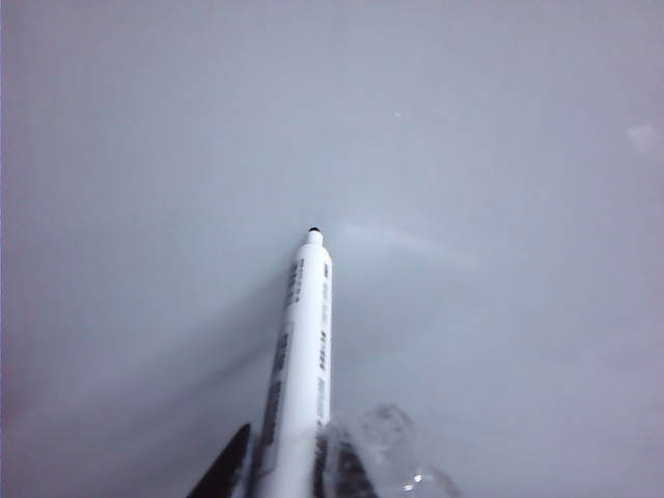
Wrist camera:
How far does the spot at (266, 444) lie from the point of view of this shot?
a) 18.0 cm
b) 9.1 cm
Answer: b
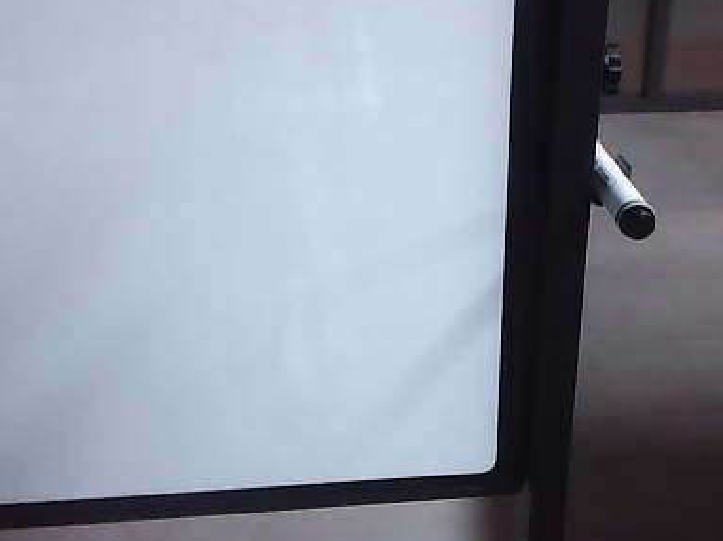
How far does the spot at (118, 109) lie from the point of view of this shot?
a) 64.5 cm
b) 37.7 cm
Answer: b
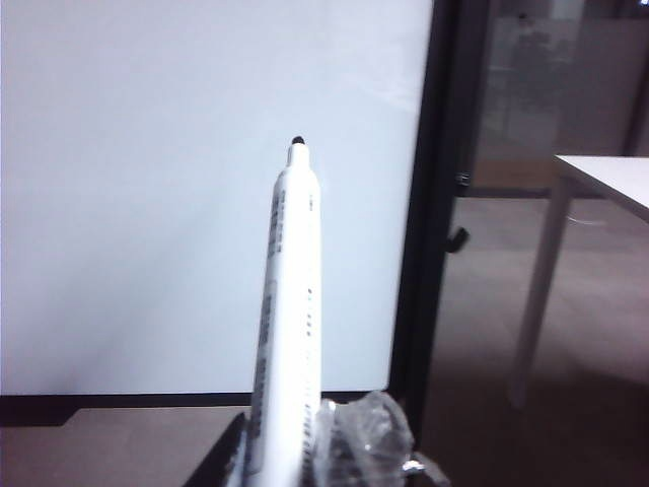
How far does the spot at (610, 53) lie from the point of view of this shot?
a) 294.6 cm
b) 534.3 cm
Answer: a
